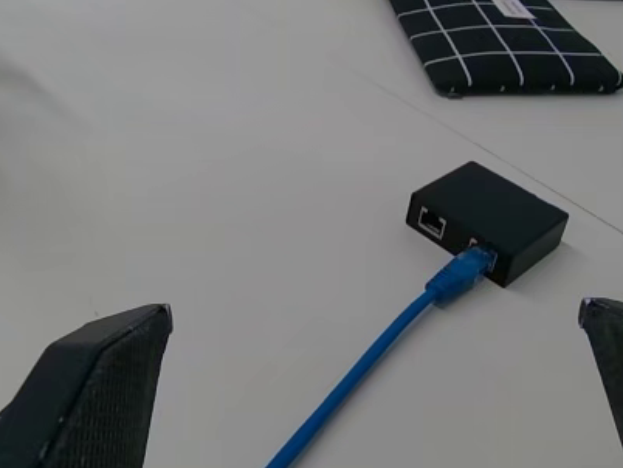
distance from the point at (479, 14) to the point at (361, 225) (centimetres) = 24.2
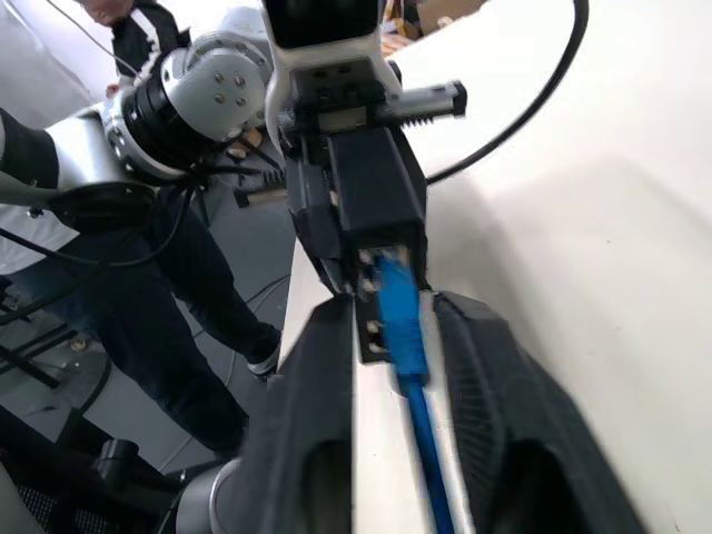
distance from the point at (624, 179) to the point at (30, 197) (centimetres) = 35.0
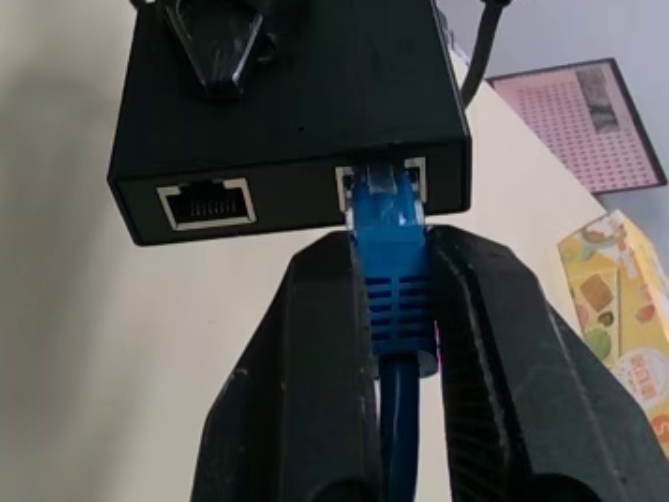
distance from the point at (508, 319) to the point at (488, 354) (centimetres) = 0.5
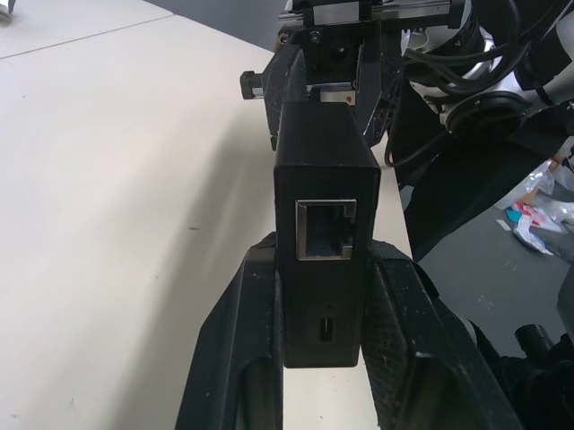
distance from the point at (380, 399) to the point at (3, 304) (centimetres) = 16.4
